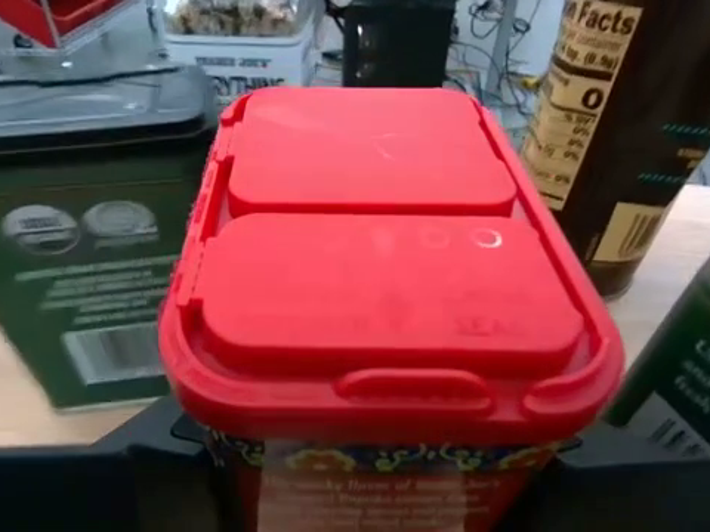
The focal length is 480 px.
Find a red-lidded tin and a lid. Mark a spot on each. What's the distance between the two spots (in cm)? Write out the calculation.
Red-lidded tin: pixel (391, 345), depth ≈ 5.0 cm
Lid: pixel (150, 105), depth ≈ 9.2 cm
Offset across the image ≈ 5.5 cm
Depth offset = 9.2 - 5.0 = 4.2 cm
Distance = sqrt(offset across the image^2 + depth offset^2) = sqrt(5.5^2 + 4.2^2) = 6.9 cm
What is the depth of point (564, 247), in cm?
6.0
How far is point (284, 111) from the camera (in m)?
0.08
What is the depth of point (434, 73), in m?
2.24
